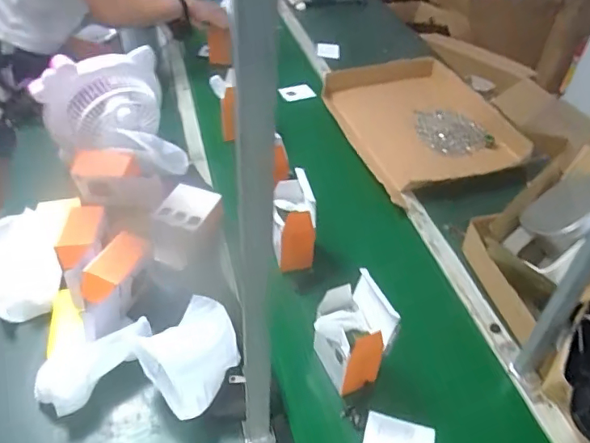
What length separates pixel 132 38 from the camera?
1.488 meters

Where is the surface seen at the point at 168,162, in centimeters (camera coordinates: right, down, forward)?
(-27.1, -12.5, 108.6)

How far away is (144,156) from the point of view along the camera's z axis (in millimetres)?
1036

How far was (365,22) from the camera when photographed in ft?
5.568

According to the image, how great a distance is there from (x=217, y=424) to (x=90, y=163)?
0.576m

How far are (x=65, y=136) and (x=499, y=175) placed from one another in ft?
3.029

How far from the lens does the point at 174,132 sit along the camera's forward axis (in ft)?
3.806

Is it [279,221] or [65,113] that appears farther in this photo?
[65,113]

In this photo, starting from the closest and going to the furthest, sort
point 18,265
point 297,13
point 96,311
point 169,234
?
point 96,311, point 18,265, point 169,234, point 297,13

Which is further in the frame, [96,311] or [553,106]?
[553,106]

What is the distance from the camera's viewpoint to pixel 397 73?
1404mm

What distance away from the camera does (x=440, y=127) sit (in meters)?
1.282

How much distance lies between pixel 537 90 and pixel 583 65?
0.739 meters

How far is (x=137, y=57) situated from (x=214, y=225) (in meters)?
0.376

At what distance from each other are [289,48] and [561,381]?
96.5 centimetres

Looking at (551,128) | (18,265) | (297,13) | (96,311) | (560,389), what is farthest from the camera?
(551,128)

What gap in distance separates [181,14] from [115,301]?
86.1cm

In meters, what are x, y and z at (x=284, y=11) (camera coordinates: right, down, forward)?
(-0.039, -0.740, 1.791)

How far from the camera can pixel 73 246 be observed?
828 millimetres

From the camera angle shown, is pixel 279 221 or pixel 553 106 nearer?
pixel 279 221

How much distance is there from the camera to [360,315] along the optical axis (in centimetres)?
76.0

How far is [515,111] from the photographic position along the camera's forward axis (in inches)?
77.08

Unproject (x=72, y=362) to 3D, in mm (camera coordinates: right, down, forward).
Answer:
(-321, 204, 733)
